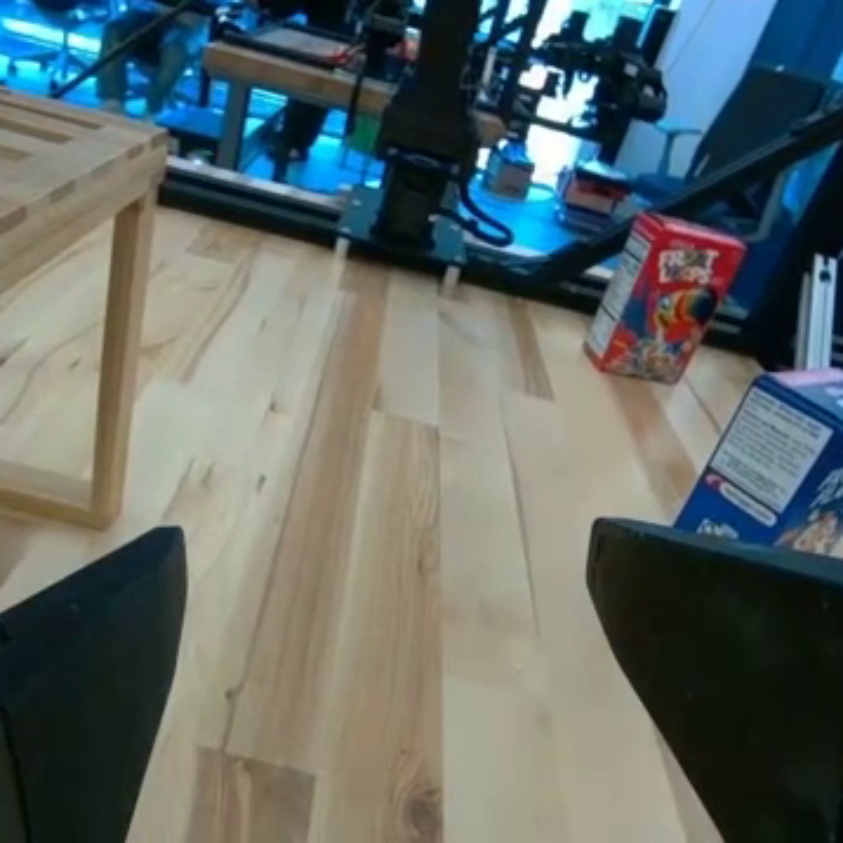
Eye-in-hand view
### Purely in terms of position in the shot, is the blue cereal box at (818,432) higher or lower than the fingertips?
higher

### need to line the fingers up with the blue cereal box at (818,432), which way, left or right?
right

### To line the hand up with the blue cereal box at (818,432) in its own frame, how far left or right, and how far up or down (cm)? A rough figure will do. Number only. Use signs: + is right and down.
20, 5

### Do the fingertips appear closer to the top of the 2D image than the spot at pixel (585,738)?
yes

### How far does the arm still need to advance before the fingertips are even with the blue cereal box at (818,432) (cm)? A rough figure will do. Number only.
20

